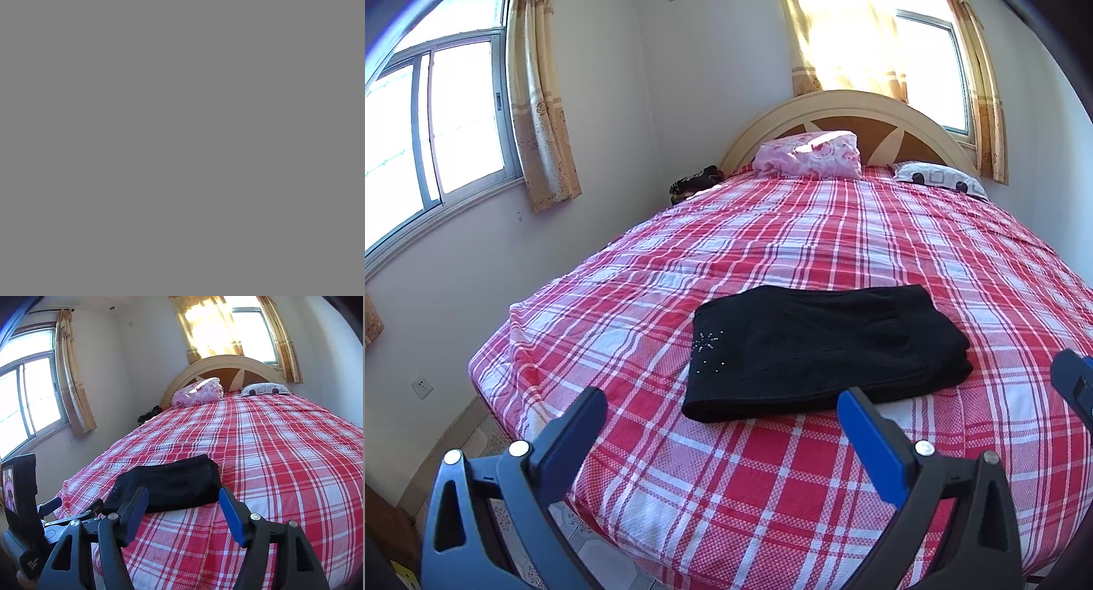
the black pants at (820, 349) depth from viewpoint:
9.6 in
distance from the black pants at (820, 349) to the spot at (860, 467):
4.5 in
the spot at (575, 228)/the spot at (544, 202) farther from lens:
the spot at (575, 228)
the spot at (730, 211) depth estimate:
30.9 in
